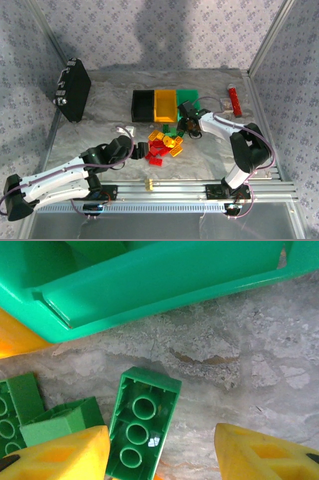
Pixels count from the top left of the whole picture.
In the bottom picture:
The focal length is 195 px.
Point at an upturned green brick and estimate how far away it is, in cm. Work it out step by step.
Pixel: (142, 425)
Endpoints: (111, 419), (167, 432)
Size in pixels = sqrt((167 - 111)^2 + (432 - 419)^2) = 57 px
Actual size: about 3.1 cm
Depth = focal length * actual size / size in pixels = 195 * 3.1 / 57 = 10.6 cm
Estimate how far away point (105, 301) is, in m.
0.078
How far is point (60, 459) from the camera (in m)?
0.072
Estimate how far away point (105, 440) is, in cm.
8.8
